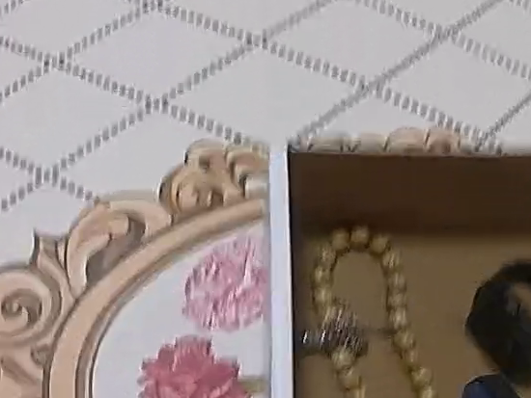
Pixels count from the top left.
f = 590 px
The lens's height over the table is 9.4 inches.
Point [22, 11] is 0.0 inches above the table.
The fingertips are 4.1 inches off the table.
